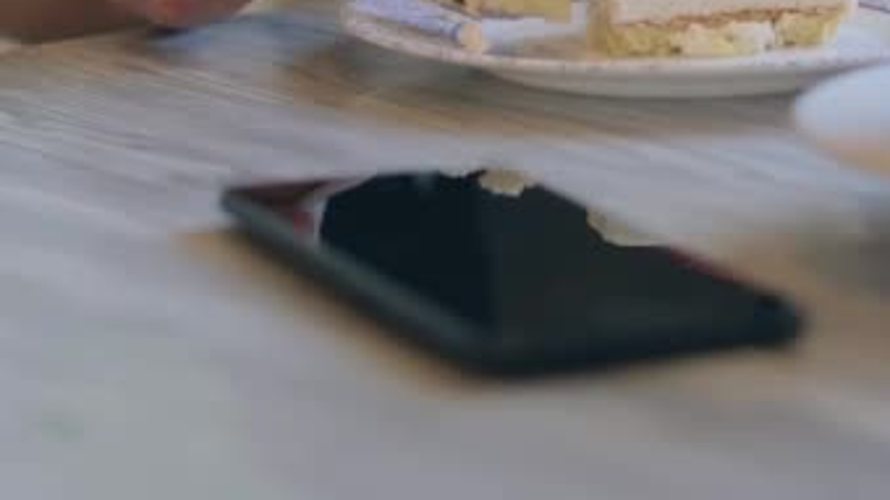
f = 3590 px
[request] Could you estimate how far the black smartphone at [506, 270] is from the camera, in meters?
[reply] 0.714 m
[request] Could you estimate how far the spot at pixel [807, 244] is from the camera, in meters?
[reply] 0.765 m
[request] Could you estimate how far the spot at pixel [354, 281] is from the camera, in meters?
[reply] 0.718 m
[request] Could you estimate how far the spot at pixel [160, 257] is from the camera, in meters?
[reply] 0.761 m
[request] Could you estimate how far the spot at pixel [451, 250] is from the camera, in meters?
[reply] 0.731 m
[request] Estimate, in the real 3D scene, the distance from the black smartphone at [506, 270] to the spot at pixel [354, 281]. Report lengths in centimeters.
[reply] 3.1 cm
